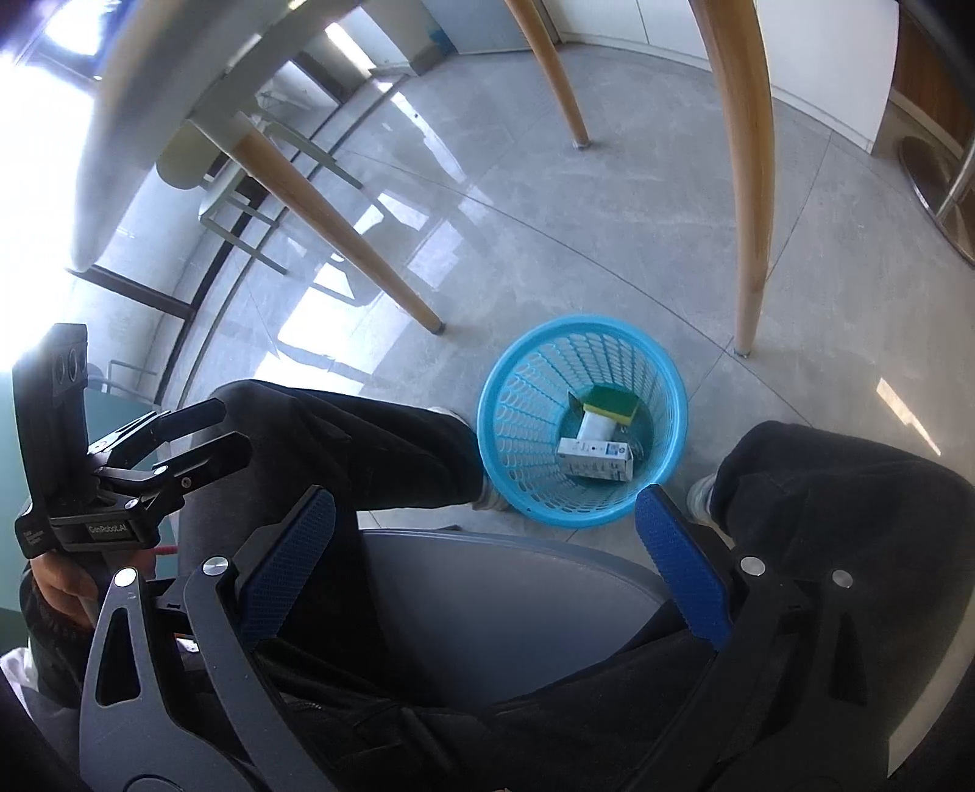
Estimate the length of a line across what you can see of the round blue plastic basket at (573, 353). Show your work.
Physical size ≈ 27.1 cm
Opposite edges: (498, 490), (662, 349)
Size in pixels = √((662 - 498)² + (490 - 349)²) = 216 px
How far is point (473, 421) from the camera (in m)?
0.796
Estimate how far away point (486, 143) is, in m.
0.996
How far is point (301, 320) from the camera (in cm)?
117.7
